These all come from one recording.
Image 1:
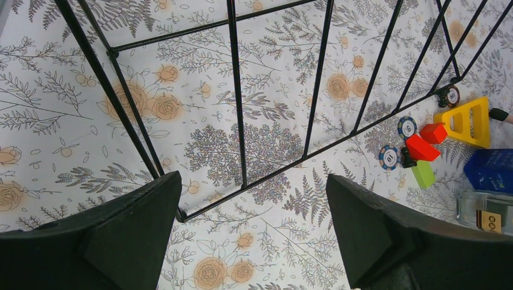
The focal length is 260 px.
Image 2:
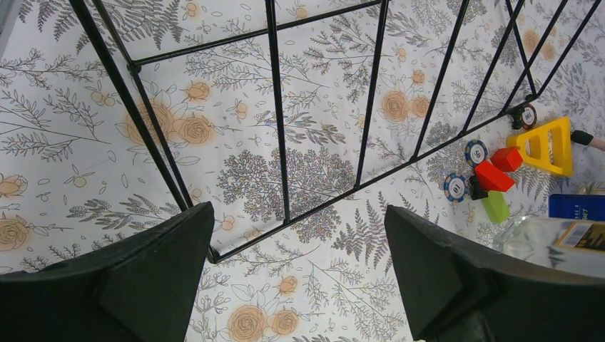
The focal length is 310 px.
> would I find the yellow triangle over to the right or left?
right
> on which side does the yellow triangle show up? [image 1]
right
